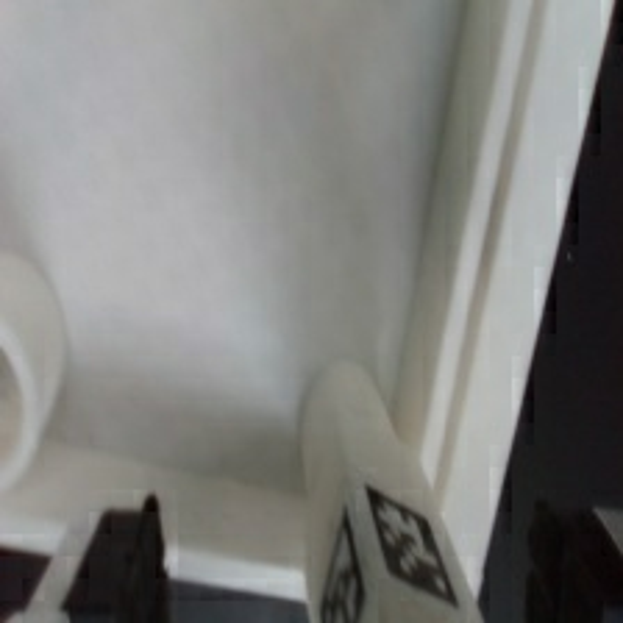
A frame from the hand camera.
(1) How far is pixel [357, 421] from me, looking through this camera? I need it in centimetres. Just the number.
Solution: 14.1
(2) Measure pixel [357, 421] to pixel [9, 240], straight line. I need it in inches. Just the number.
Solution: 4.5
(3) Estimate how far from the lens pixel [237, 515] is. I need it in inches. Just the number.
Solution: 6.2
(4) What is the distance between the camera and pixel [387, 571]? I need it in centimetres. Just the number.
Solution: 10.1
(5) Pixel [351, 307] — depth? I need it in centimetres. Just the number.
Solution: 16.1
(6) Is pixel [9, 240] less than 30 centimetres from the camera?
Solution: Yes
